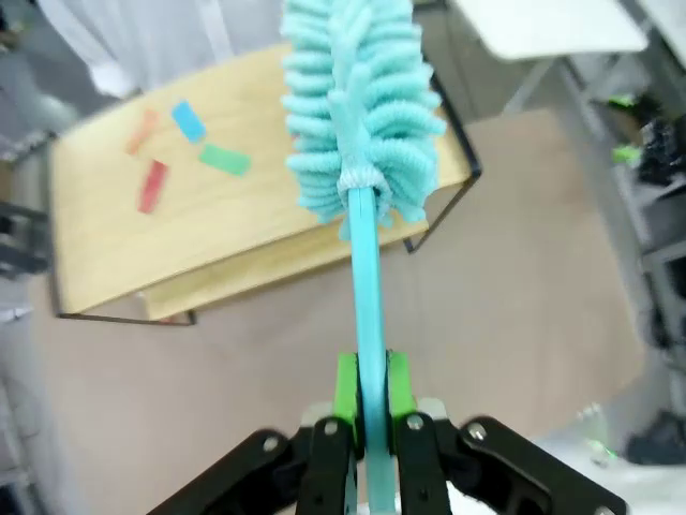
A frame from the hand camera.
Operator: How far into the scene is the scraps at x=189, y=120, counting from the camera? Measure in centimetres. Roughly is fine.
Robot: ~33 centimetres
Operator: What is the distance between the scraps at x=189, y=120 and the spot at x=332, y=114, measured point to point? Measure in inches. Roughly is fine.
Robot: ~11 inches
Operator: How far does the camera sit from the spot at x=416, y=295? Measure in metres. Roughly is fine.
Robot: ~0.65 metres
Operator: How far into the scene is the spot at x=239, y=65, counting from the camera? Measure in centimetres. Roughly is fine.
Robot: ~34 centimetres
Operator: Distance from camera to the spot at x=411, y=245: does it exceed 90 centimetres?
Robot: no
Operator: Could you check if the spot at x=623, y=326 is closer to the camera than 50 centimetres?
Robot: no
